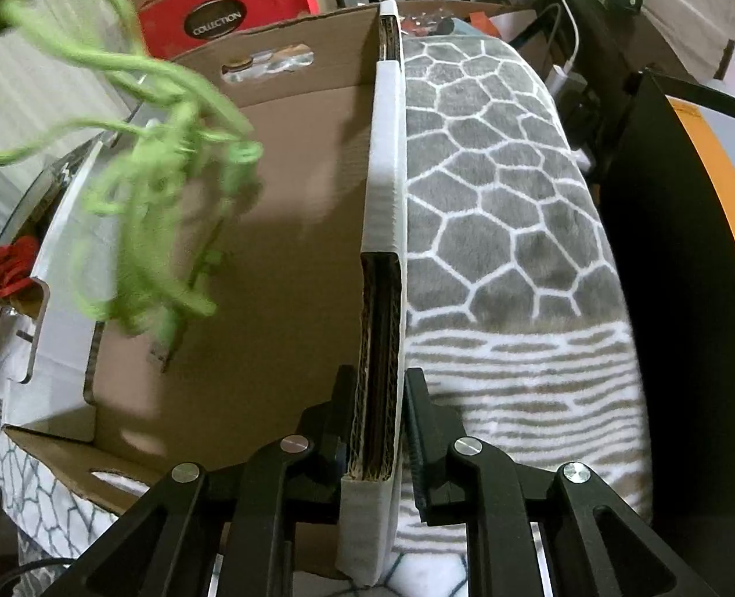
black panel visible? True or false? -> True.
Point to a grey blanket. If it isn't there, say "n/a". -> (x=503, y=224)
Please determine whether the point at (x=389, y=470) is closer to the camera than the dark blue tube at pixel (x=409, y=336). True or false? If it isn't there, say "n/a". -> n/a
